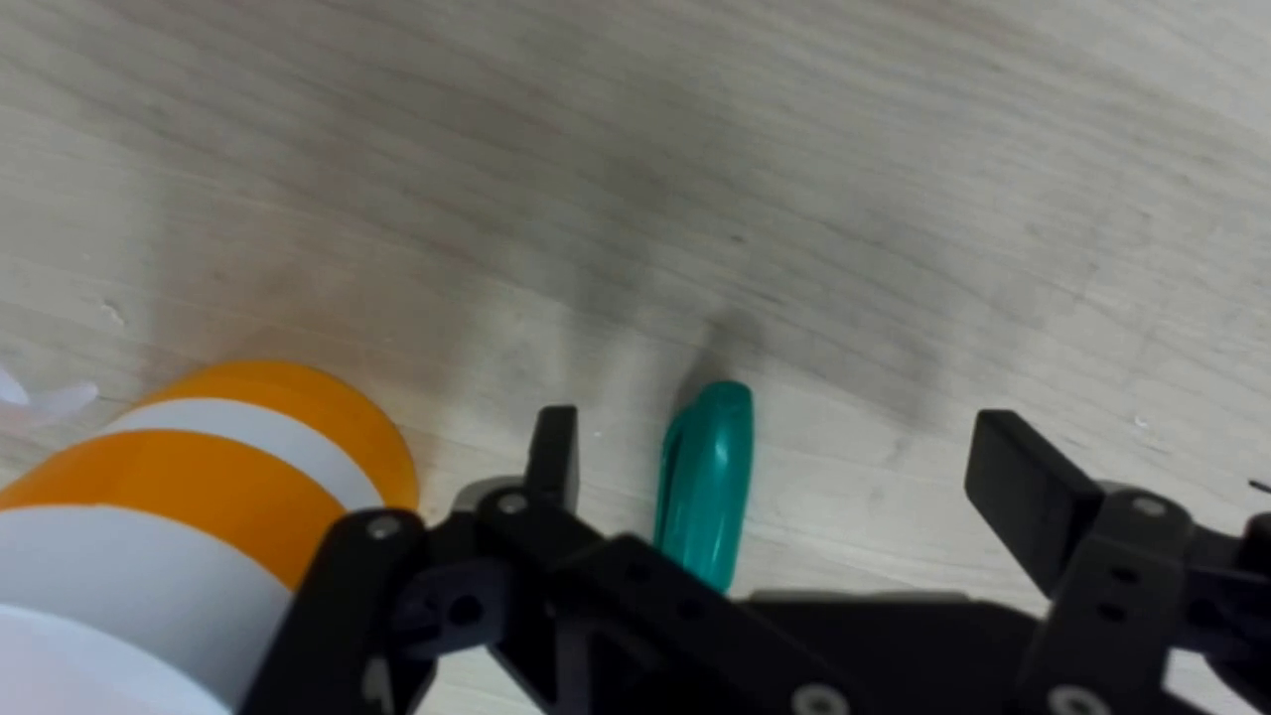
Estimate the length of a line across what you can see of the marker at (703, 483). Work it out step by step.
True span ≈ 2.1 cm
Endpoints: (659, 479), (749, 489)
Apparent span = sqrt((749 - 659)^2 + (489 - 479)^2) = 91 px
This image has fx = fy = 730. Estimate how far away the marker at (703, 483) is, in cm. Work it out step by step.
Depth = focal length * true span / apparent span = 730 * 2.1 / 91 = 16.8 cm
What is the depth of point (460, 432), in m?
0.17
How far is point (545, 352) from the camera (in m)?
0.17
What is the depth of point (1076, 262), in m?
0.16
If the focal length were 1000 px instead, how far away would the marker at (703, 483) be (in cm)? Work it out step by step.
Depth = focal length * true span / apparent span = 1000 * 2.1 / 91 = 23.1 cm
